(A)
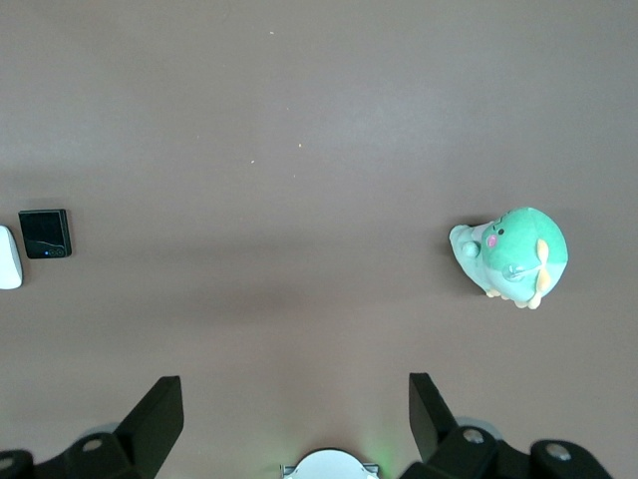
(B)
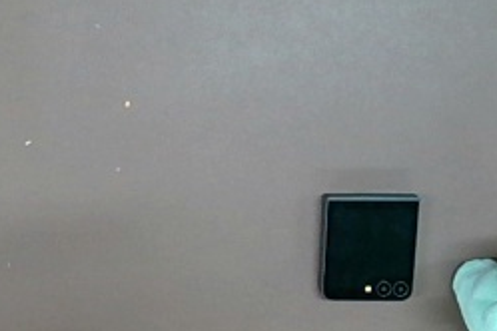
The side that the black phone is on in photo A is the left.
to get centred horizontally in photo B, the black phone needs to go left.
